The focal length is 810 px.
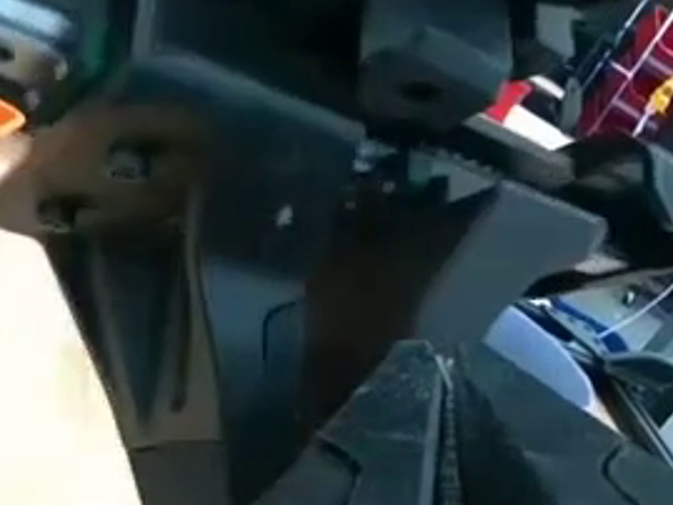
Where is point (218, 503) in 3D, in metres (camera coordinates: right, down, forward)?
(-0.015, 0.033, 0.108)

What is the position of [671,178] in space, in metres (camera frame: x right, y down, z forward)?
(0.064, -0.014, 0.152)

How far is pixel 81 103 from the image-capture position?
0.338 feet

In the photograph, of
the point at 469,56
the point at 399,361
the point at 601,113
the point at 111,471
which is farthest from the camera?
the point at 601,113

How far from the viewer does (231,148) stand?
0.348 ft

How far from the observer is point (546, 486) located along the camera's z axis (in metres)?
0.07

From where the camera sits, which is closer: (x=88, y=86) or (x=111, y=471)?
(x=88, y=86)

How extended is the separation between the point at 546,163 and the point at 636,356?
56.6 cm

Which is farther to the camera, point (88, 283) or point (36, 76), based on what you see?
point (88, 283)

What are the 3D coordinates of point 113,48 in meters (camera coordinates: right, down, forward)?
(-0.028, -0.025, 0.101)

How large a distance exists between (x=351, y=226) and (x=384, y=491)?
79mm

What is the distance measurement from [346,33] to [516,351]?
12.19 inches

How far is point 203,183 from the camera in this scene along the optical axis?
10.8 cm

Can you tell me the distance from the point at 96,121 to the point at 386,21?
4.1 centimetres

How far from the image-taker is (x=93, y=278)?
128 mm

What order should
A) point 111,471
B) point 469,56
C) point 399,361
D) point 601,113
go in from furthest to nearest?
1. point 601,113
2. point 111,471
3. point 469,56
4. point 399,361

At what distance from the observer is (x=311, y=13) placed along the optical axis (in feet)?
0.37

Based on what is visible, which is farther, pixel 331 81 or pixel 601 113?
pixel 601 113

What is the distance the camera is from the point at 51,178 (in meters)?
0.11

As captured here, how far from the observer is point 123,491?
0.31 metres

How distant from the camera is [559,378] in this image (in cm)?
39.0

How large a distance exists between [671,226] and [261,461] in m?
0.09

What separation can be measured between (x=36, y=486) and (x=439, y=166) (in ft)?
0.73
